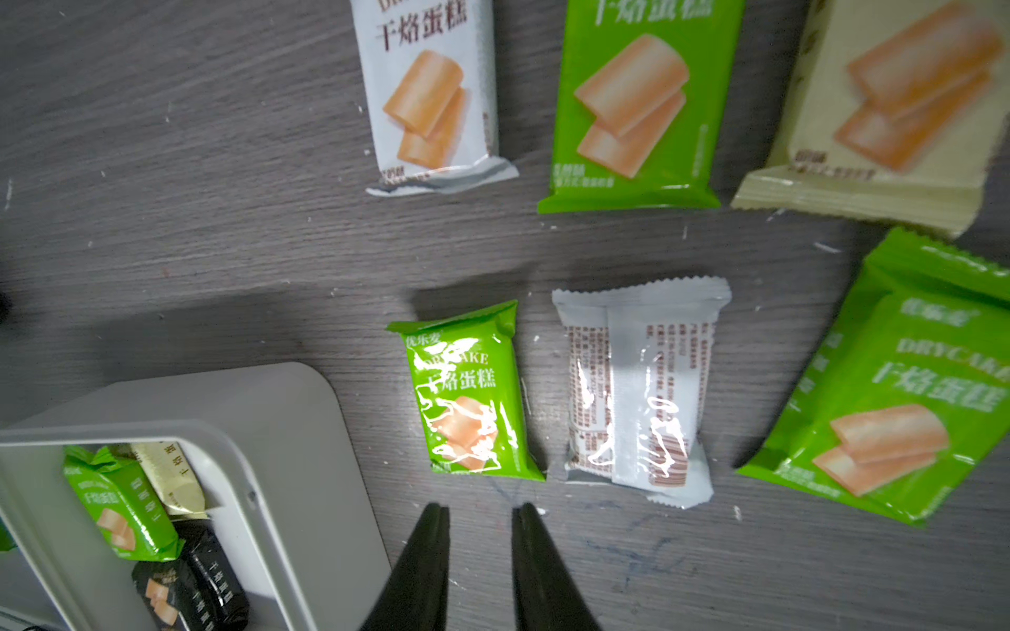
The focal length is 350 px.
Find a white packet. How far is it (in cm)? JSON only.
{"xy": [426, 42], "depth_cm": 10.9}
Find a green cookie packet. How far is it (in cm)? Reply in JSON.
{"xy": [647, 62], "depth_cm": 9.6}
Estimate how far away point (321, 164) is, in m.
0.148
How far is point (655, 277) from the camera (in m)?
0.125
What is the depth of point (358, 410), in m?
0.181
